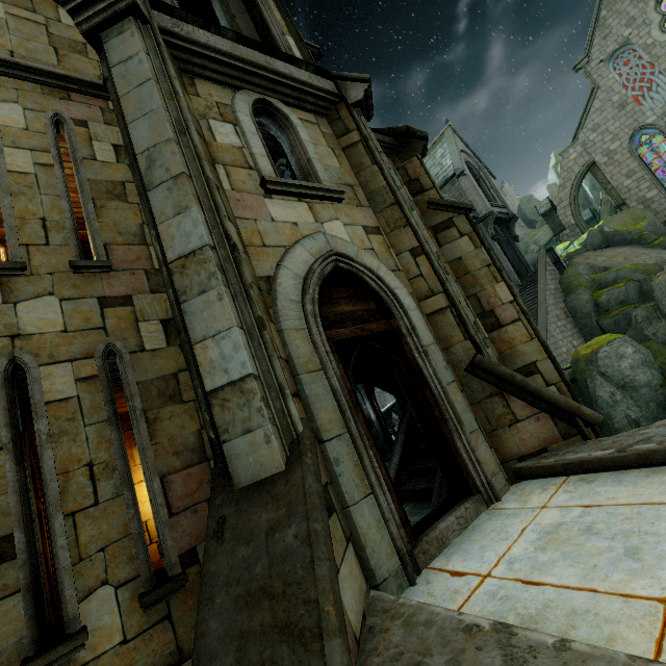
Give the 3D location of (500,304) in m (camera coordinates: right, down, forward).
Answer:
(3.58, -0.61, 7.13)

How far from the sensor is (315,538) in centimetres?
225

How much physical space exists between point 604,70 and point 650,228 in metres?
13.2

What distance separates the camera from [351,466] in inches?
139

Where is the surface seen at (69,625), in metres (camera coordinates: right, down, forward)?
(-2.60, 2.89, 3.29)

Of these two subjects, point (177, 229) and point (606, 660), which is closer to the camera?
point (606, 660)

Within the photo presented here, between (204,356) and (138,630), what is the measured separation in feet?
10.2

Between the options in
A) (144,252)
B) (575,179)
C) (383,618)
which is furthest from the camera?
(575,179)

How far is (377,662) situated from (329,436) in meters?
1.76

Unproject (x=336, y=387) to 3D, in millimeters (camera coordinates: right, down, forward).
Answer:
(42, 623, 3795)

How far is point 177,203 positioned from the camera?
3461 millimetres

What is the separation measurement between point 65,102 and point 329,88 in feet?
15.5

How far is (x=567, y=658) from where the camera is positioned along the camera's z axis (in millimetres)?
1662

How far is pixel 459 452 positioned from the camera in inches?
178

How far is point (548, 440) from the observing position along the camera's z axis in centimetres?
480

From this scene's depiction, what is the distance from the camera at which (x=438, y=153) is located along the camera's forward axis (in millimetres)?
28828

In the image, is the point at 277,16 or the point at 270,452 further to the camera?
the point at 277,16

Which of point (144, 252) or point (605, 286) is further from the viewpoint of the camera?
point (605, 286)

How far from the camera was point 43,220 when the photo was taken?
4.80 metres

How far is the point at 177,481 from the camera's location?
14.0ft

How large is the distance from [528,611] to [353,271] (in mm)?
4042

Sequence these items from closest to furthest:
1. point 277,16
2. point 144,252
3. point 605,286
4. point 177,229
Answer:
point 177,229, point 144,252, point 277,16, point 605,286

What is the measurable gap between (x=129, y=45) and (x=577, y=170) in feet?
112
